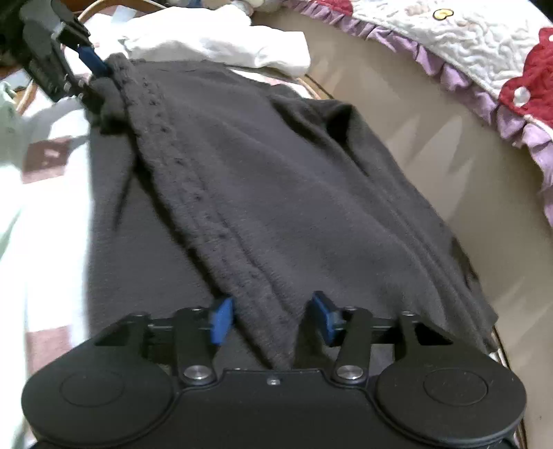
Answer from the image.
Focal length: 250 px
Determine the distance from pixel (389,307) to pixel (417,165). In centimeters, please. Answer: 33.5
the depth at pixel (389,307) (centimeters)? Answer: 16.6
How far is pixel (375,55) from where the picture was taken (centimeters)? Answer: 39.5
Not the pixel distance, the real one: how far is pixel (375,55) from pixel (458,121) (centimeters)? Answer: 22.5
So how far away from us is pixel (376,83) in this picture (centimeters)? Answer: 41.9
Would pixel (458,162) be farther from the viewpoint than pixel (362,294)? Answer: Yes
